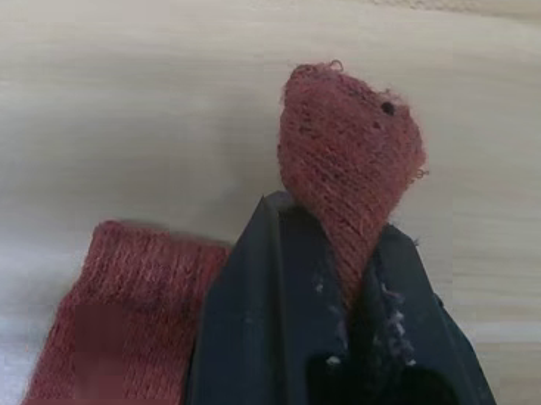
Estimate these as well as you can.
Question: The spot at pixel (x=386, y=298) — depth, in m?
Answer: Somewhere near 0.067 m.

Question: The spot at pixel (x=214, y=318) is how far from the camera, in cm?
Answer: The spot at pixel (x=214, y=318) sits about 6.7 cm away.

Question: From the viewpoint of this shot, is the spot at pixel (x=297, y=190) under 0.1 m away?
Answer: Yes.

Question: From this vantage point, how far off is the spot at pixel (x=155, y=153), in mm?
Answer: Looks like 127 mm.

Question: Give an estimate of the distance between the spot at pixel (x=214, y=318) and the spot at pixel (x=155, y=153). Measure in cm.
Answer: Close to 6.7 cm.

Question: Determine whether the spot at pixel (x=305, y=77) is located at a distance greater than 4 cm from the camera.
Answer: Yes.

